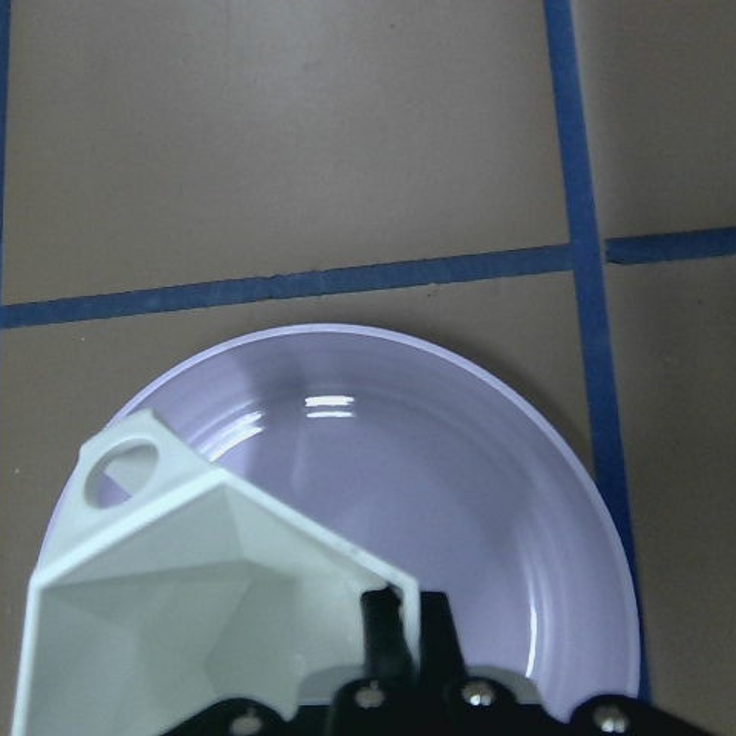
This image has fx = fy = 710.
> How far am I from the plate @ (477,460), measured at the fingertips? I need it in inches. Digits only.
3.6
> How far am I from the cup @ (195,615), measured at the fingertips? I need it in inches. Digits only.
2.4
